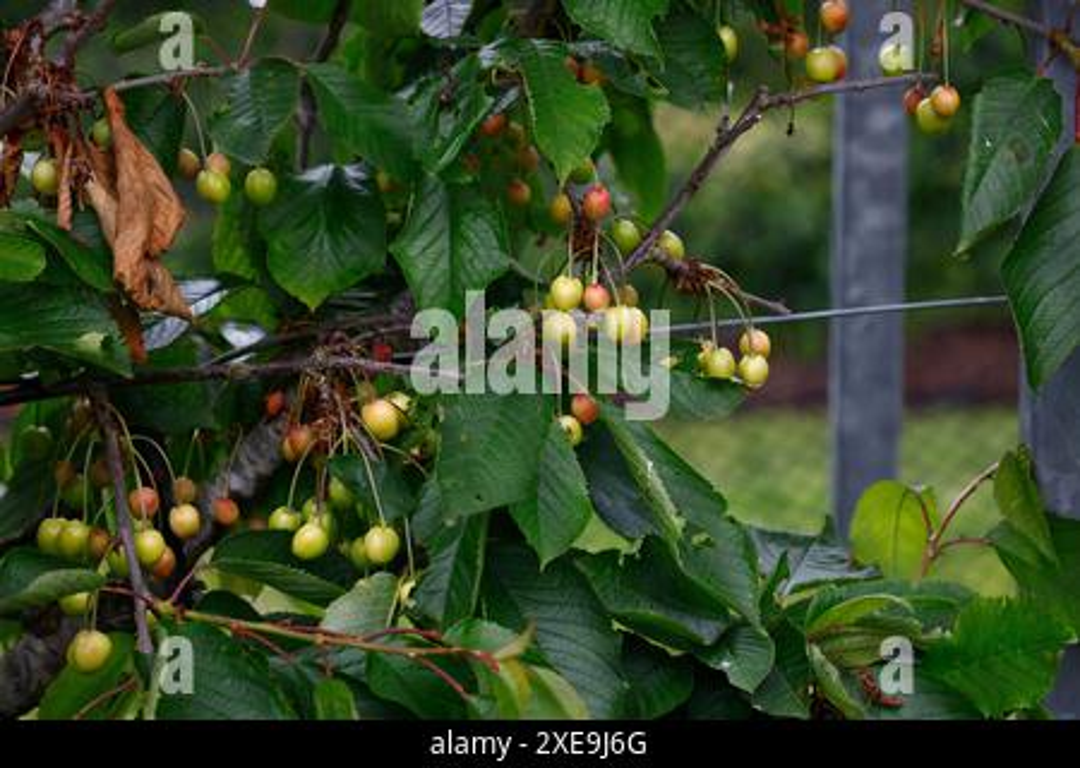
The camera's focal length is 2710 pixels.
In this photo, does the thin twig located at (x=123, y=514) lie less than 2 meters from the point the shot was taken from? Answer yes or no. -> Yes
What's the z-distance of the tree branch located at (x=733, y=135) from the camera in meters? -> Roughly 1.47 meters from the viewpoint.
From this vantage point, how far off is the metal wire located at (x=841, y=313) in meters? -> Estimated at 1.67 meters.
